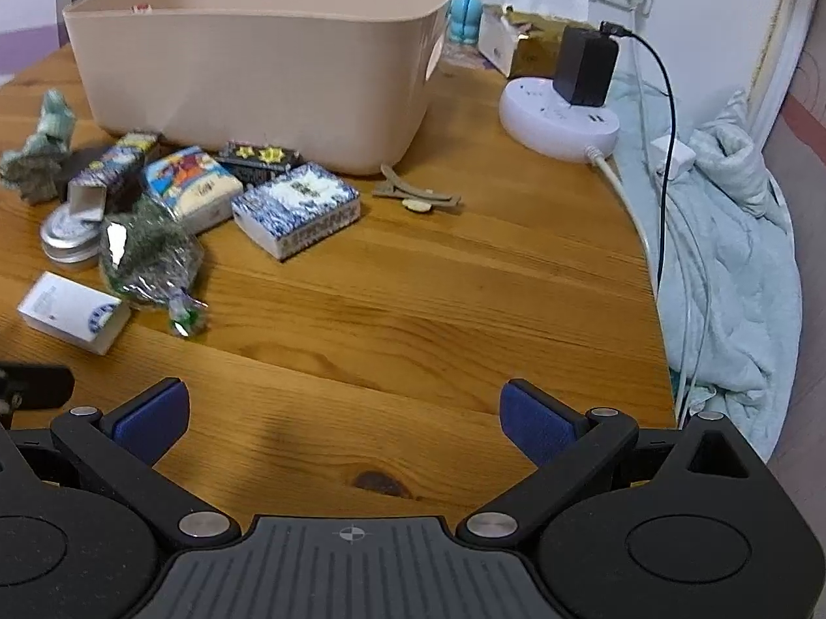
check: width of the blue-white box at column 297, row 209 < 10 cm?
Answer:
yes
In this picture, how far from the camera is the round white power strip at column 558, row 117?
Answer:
About 36.4 cm from the camera.
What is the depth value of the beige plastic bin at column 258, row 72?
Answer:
I'd say 28.1 cm.
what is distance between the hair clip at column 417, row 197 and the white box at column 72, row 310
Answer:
It comes to 21.9 cm.
